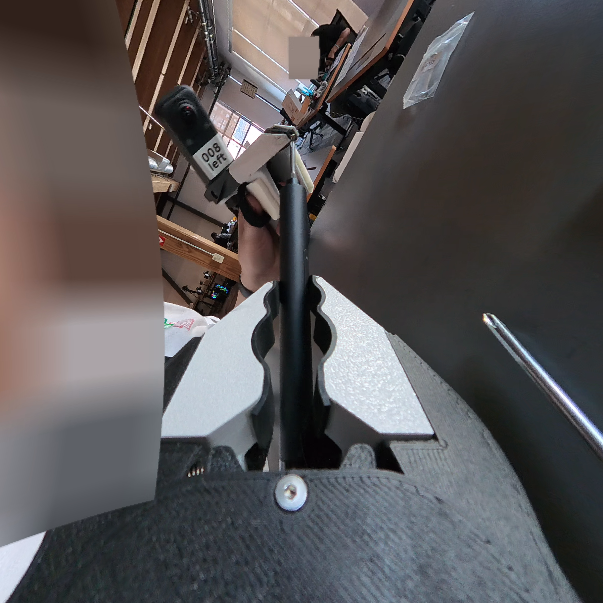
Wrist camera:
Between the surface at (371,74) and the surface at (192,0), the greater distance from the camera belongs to the surface at (192,0).
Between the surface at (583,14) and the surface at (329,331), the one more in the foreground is the surface at (329,331).
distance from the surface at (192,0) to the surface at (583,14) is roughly 7.171 m
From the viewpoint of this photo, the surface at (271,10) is 4.808 m away.
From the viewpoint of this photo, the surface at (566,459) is 0.073 m away.
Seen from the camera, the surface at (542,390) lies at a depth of 0.078 m.
